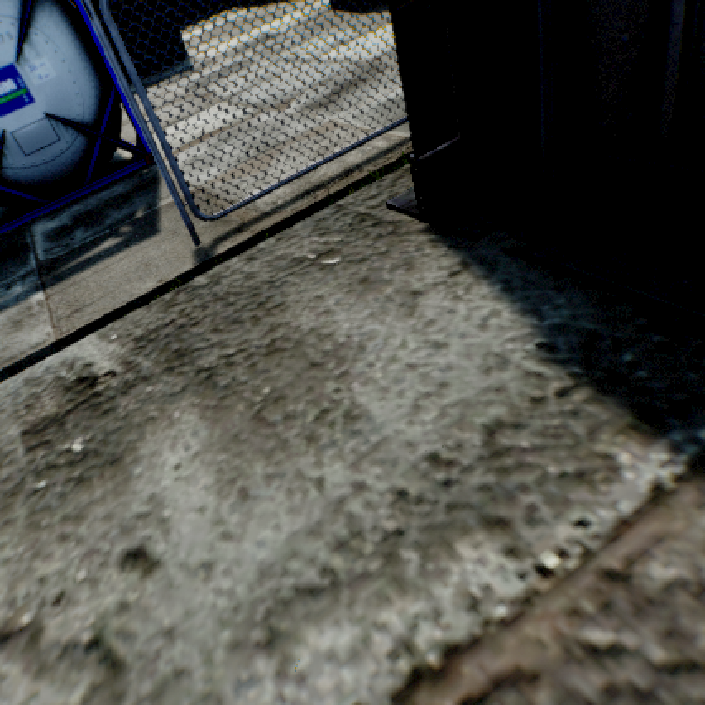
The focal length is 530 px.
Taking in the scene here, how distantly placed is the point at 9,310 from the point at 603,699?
18.2ft

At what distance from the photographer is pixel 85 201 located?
713cm

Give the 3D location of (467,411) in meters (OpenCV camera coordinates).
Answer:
(0.41, 0.21, 2.01)

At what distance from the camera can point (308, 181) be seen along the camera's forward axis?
5472 millimetres

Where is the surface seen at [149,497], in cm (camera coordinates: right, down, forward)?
(-81, 57, 202)

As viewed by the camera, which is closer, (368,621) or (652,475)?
(368,621)

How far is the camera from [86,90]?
695cm

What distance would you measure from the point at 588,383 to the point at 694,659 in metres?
0.89

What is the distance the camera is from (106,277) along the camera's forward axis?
16.2ft

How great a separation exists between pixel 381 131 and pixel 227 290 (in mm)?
3255

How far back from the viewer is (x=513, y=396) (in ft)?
6.63

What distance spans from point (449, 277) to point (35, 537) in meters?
2.17

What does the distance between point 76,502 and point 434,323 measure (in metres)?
1.71

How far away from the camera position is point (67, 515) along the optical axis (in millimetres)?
2044

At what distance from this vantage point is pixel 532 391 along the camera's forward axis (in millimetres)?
2018

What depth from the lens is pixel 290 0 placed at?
806 inches

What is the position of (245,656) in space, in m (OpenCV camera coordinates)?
(-0.31, 0.86, 1.51)

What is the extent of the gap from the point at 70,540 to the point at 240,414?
2.69ft

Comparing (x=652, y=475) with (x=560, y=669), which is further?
(x=652, y=475)

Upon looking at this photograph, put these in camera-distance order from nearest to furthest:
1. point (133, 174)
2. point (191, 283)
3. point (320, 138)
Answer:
1. point (191, 283)
2. point (320, 138)
3. point (133, 174)

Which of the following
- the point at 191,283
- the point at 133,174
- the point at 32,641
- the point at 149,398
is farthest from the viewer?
the point at 133,174

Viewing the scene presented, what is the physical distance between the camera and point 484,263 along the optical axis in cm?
269

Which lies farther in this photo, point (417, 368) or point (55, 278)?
point (55, 278)
